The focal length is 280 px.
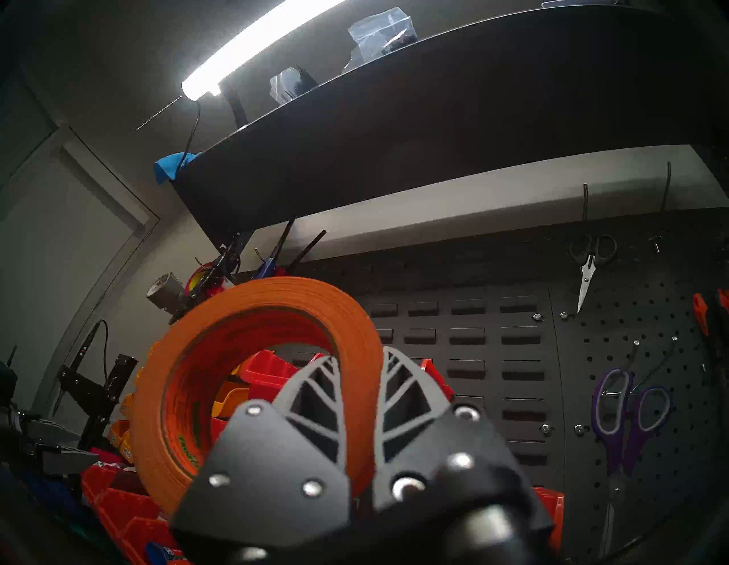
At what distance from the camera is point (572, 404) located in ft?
0.948

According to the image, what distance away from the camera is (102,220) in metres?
1.758

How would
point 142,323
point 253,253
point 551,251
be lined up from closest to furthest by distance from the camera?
point 551,251 < point 253,253 < point 142,323

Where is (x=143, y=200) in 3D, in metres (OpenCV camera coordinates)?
(-1.766, -0.651, 2.037)

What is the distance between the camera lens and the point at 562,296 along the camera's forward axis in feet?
1.221

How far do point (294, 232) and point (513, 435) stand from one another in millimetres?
964

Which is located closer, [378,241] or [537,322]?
[537,322]

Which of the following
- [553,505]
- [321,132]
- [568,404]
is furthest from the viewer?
[321,132]

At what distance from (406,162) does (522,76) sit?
0.286 meters

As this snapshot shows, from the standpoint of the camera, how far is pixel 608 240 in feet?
1.064

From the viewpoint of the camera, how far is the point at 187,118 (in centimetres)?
197.6

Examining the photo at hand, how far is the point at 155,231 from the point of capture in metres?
2.114

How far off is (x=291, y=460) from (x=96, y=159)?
8.917 feet

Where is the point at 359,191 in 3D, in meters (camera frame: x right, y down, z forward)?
(-0.002, -0.232, 0.721)

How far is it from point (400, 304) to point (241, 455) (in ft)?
1.460

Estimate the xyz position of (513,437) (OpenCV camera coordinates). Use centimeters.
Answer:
(18.2, 18.7, 30.0)

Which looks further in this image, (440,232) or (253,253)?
(253,253)

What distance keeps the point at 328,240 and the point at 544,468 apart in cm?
81.9

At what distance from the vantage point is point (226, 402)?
17.19 inches

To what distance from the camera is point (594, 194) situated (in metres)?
0.572

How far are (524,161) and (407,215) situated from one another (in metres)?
0.351

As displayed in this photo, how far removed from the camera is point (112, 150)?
70.35 inches

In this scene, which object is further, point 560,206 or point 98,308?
point 98,308
